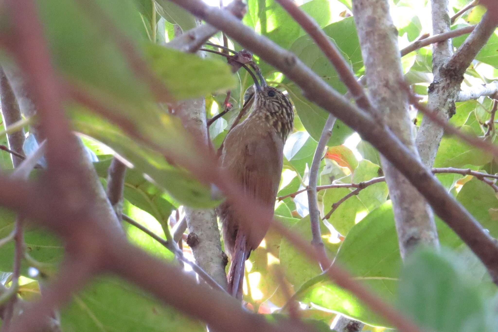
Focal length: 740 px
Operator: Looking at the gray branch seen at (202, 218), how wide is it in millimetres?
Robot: 25 millimetres
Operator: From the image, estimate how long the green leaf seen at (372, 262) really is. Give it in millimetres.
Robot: 156 millimetres
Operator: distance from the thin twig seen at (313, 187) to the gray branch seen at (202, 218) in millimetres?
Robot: 122 millimetres
